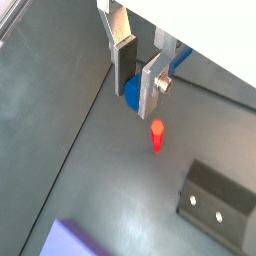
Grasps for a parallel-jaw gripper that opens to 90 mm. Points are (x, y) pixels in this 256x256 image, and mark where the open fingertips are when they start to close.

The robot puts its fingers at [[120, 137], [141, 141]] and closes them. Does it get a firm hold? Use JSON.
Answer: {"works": false, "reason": "misses"}

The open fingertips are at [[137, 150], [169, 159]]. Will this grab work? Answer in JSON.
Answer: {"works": false, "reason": "misses"}

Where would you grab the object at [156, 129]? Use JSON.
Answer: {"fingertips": [[146, 134], [168, 136]]}

